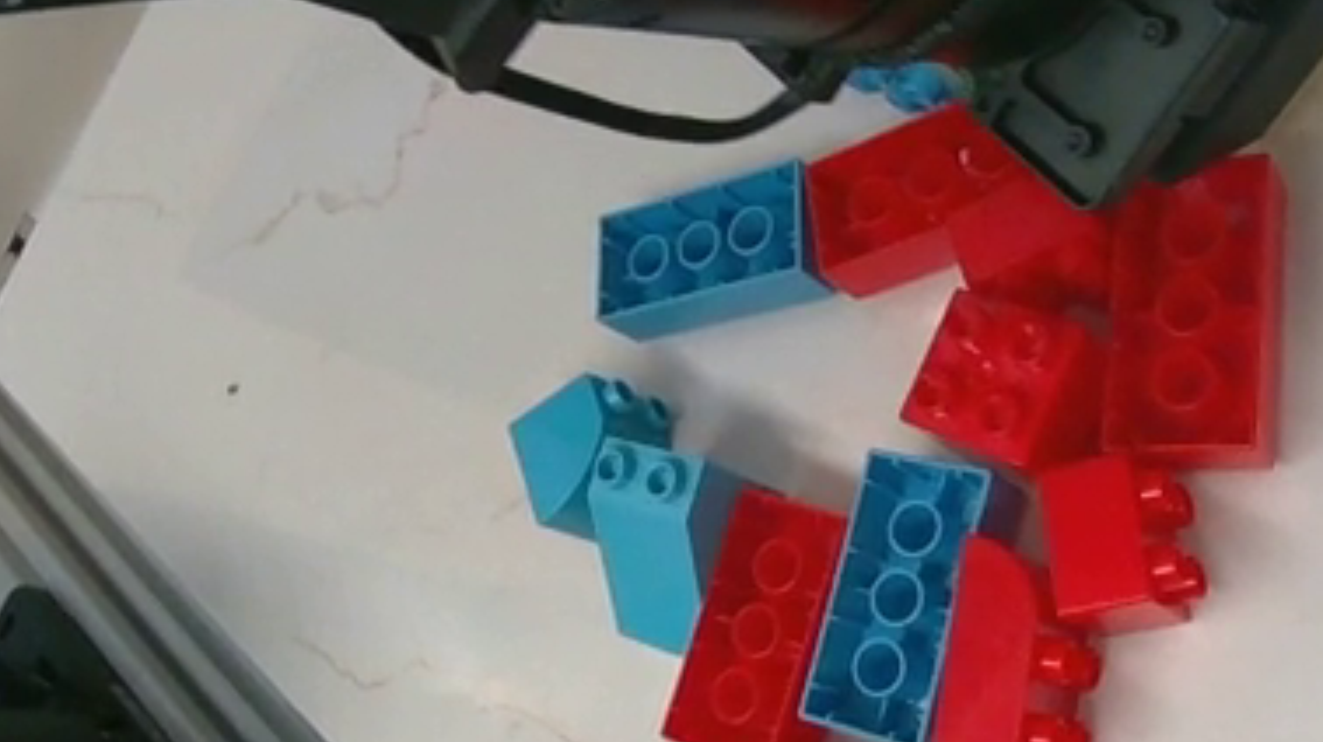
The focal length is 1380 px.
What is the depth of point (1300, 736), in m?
0.276
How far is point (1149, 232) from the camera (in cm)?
29.4
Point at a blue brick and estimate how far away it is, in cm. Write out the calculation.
Location: (722, 253)
Endpoints: (689, 195), (720, 321)
Size in the image = √((720 − 689)² + (321 − 195)²) = 130 px
Physical size ≈ 3.6 cm
Depth = focal length × physical size / size in the image = 1380 × 3.6 / 130 = 38.2 cm
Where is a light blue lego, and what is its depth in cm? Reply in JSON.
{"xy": [659, 502], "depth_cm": 32.7}
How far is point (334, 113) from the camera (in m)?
0.494
